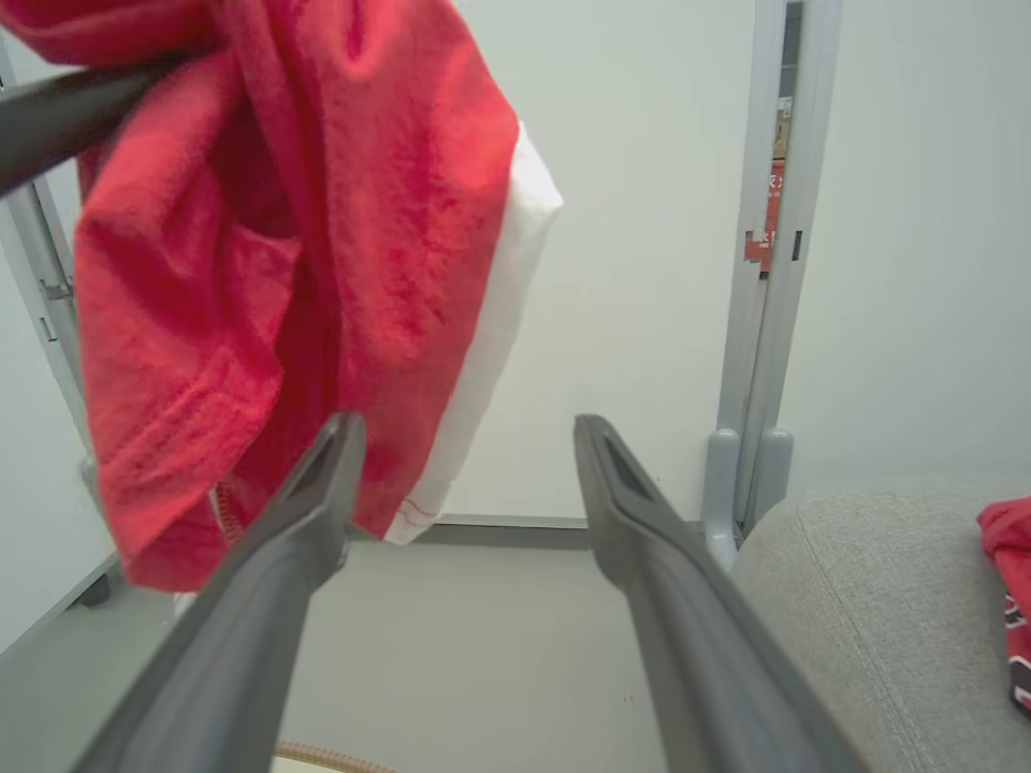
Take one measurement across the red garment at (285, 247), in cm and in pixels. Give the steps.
True size ≈ 9.0 cm
Edges: (79, 297), (505, 196)
Apparent size = sqrt((505 - 79)^2 + (297 - 196)^2) = 438 px
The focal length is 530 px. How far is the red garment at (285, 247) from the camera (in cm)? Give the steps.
Depth = focal length * true size / apparent size = 530 * 9.0 / 438 = 10.9 cm
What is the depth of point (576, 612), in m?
0.735
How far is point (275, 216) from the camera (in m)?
0.125
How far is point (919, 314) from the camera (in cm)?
60.7
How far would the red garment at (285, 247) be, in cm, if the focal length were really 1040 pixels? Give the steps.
Depth = focal length * true size / apparent size = 1040 * 9.0 / 438 = 21.4 cm
